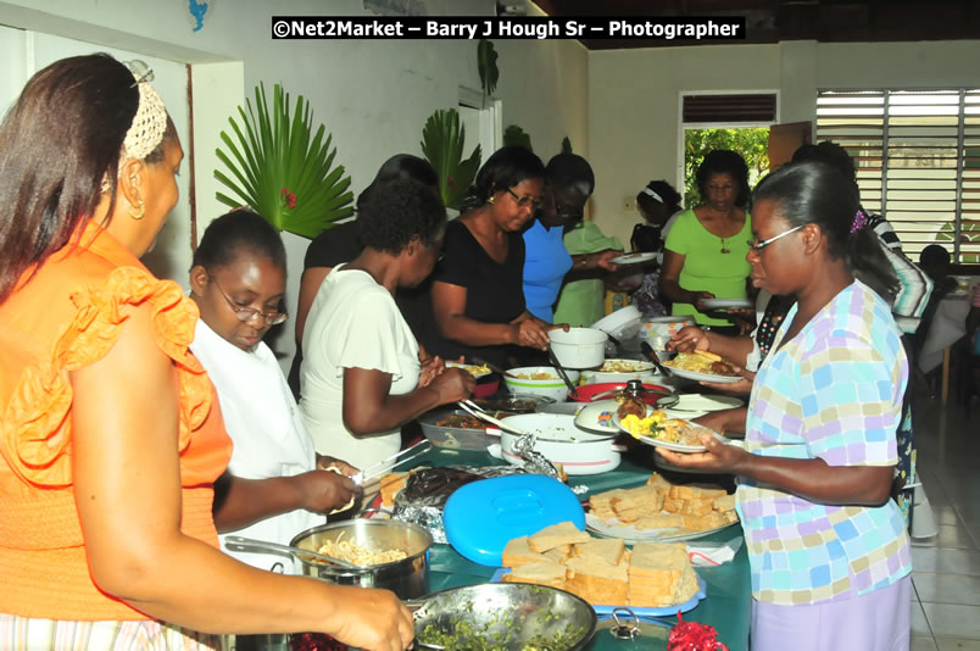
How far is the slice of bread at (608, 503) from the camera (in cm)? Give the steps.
Endpoints: (588, 500), (622, 499)
True size ≈ 7.9 cm
Size in the image = √((622 - 588)² + (500 - 499)²) = 34 px
Focal length ≈ 870 px
Distance from the camera = focal length × true size / size in the image = 870 × 7.9 / 34 = 202.1 cm
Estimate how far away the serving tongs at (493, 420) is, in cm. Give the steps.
Endpoints: (460, 401), (517, 436)
True size ≈ 19.6 cm
Size in the image = √((517 - 460)² + (436 - 401)²) = 67 px
Distance from the camera = focal length × true size / size in the image = 870 × 19.6 / 67 = 254.5 cm
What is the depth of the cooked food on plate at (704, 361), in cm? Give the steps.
Endpoints: (665, 362), (734, 370)
True size ≈ 22.6 cm
Size in the image = √((734 - 665)² + (370 - 362)²) = 69 px
Distance from the camera = focal length × true size / size in the image = 870 × 22.6 / 69 = 285.0 cm
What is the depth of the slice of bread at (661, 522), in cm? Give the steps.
Endpoints: (635, 522), (683, 521)
True size ≈ 10.9 cm
Size in the image = √((683 - 635)² + (522 - 521)²) = 48 px
Distance from the camera = focal length × true size / size in the image = 870 × 10.9 / 48 = 197.6 cm
